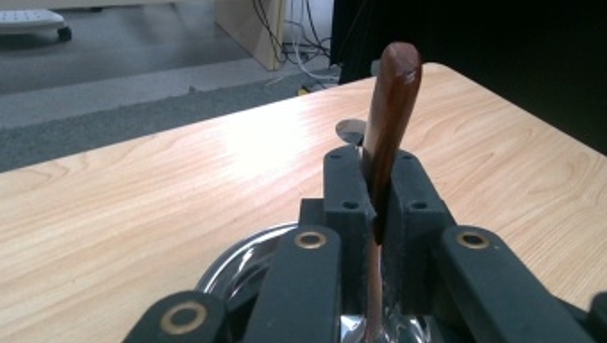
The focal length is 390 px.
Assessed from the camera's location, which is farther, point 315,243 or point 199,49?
point 199,49

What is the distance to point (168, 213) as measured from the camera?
28.9 cm

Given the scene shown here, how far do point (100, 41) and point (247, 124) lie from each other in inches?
62.39

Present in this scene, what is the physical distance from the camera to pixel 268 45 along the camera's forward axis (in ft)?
5.302

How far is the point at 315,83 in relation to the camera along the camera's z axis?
5.387 feet

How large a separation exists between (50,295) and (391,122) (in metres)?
0.238

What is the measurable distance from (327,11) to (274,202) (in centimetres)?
171.2

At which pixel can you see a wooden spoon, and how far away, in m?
(390, 113), 0.081 m

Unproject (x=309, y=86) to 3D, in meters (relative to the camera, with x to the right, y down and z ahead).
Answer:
(0.028, -0.355, 1.603)

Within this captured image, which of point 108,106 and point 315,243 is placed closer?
point 315,243

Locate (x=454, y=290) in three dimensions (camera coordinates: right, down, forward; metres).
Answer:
(0.026, 0.021, 0.066)

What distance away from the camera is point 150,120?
51.29 inches

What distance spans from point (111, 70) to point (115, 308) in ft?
4.872

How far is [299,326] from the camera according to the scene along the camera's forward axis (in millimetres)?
54

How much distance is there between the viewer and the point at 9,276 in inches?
9.43

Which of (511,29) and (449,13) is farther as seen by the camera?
(449,13)

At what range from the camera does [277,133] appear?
38.0 cm

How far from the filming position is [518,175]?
383mm
